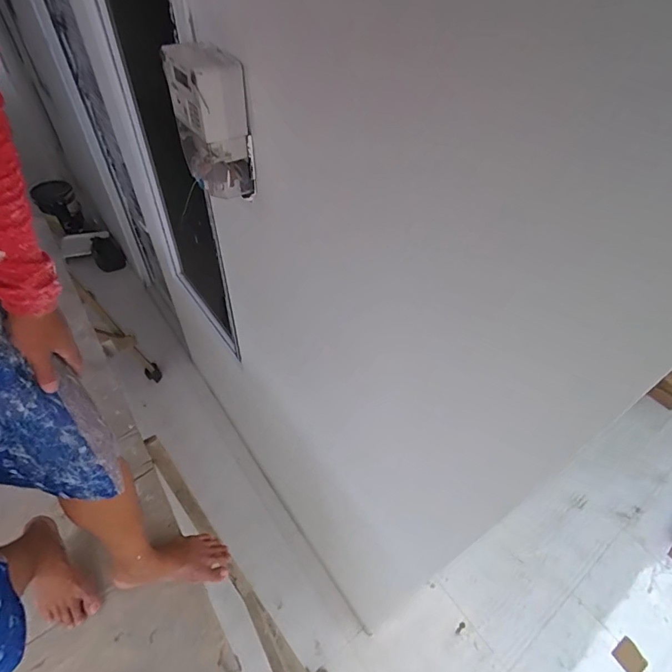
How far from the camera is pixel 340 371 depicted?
105.1 cm

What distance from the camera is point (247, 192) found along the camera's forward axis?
78.3 centimetres

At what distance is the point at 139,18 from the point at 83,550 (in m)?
1.334

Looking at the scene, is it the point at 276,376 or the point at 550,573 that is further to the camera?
the point at 550,573

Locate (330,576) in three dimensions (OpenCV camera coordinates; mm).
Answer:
(-26, 1076, 1838)

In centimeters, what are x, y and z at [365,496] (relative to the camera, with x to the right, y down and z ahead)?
(8.7, 47.9, 122.9)

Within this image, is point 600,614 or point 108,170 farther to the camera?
point 108,170

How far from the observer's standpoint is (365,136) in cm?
49.8

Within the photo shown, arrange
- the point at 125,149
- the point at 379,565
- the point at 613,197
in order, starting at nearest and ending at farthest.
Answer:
the point at 613,197
the point at 379,565
the point at 125,149

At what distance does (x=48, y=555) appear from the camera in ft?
2.572

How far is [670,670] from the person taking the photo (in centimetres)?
173.2

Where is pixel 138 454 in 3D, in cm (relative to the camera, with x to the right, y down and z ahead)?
(-49.2, 29.3, 102.2)

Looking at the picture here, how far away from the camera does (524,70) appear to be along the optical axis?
0.191 m

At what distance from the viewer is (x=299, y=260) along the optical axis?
87.2 centimetres

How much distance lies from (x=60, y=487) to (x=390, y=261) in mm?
582

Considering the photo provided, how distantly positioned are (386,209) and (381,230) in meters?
0.048

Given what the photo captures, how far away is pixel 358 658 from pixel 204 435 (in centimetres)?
129.7

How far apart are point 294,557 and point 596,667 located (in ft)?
4.481

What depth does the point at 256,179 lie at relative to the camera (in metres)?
0.765

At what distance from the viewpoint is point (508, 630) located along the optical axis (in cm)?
182.6

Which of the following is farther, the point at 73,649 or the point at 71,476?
the point at 73,649

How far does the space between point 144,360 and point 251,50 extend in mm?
2162

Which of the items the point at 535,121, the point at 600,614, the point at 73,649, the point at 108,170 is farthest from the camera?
the point at 108,170
